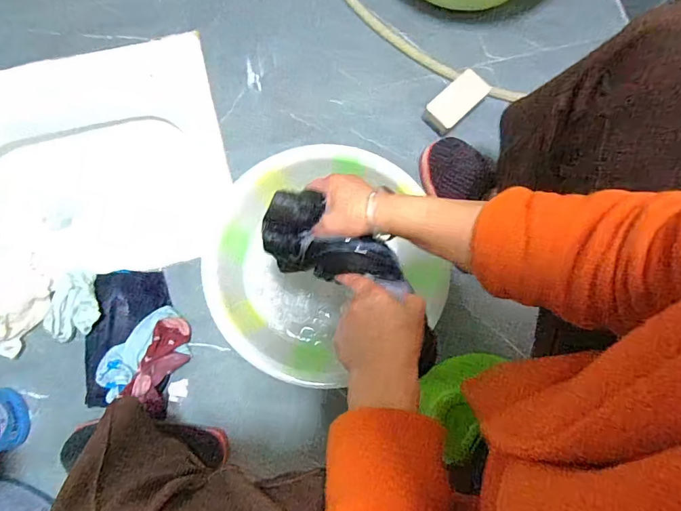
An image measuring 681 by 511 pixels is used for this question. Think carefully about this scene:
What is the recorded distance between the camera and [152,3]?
822mm

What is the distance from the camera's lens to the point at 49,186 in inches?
34.64

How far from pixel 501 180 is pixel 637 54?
28.1 centimetres

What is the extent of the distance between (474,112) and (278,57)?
39.0 cm

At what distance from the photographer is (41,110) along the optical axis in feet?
2.520

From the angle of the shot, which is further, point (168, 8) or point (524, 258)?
point (168, 8)

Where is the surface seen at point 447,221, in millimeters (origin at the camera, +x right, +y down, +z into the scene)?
(102, -32, 405)

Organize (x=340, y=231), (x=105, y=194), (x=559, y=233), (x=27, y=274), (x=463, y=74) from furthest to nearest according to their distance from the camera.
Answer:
(x=105, y=194) → (x=463, y=74) → (x=27, y=274) → (x=340, y=231) → (x=559, y=233)

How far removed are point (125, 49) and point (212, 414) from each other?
68.5 cm

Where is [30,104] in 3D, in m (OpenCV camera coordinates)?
(-0.587, -0.285, 0.760)

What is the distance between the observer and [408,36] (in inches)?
32.38

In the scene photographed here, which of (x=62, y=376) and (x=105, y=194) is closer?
(x=62, y=376)

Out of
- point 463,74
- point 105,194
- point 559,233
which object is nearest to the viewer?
point 559,233

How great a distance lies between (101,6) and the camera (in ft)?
2.669

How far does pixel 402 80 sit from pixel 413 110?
0.214ft

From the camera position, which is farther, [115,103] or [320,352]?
[115,103]

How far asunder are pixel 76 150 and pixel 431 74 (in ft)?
2.495

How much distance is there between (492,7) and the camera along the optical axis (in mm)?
847

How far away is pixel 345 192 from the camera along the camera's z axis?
45.5 centimetres

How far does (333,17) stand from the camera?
829 mm

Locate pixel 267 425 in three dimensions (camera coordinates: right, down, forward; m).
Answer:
(-0.120, 0.276, 0.673)

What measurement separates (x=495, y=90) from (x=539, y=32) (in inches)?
7.16

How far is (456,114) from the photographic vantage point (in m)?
0.762
